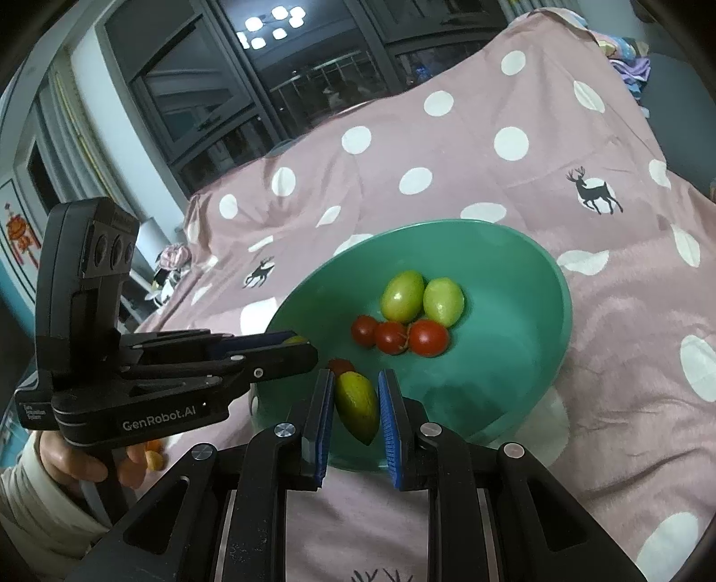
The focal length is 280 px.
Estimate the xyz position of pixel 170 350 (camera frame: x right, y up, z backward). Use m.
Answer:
(-0.116, -0.028, -0.143)

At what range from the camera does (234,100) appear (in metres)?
0.94

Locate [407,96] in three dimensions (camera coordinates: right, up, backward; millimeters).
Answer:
(116, 467, -479)

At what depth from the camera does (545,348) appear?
0.488 feet

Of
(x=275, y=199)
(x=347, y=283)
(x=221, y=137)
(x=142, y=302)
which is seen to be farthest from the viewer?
(x=142, y=302)

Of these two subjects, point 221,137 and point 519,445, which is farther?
point 221,137

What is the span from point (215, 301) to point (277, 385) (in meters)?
0.37

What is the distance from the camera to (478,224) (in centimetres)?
20.1

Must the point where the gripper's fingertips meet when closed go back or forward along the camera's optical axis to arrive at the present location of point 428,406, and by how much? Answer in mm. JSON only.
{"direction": "forward", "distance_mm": 58}

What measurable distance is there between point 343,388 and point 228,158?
1.51m

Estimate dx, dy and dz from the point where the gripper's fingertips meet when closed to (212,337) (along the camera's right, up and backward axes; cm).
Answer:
(-9.3, 1.6, -3.1)

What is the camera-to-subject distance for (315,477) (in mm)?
65

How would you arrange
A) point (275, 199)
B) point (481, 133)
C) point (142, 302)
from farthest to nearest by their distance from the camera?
1. point (142, 302)
2. point (275, 199)
3. point (481, 133)

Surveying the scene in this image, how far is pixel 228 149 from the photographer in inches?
45.45

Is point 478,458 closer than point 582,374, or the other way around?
point 478,458

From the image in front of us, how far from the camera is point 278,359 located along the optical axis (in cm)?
14.3

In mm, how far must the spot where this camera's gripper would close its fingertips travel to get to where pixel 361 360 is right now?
118

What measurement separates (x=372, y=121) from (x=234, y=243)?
48.4 cm

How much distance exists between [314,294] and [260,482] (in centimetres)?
19.9

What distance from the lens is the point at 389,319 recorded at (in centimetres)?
25.5

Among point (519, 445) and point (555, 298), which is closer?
point (519, 445)

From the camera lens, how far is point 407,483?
0.06 meters

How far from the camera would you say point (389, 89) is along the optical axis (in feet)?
3.04

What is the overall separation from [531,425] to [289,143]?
2.500ft

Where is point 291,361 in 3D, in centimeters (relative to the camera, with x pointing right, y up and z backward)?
(-3.6, -3.1, -14.9)

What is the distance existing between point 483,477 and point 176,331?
193 mm

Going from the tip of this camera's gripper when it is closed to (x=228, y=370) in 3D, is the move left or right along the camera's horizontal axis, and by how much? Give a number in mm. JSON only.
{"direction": "left", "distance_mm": 62}
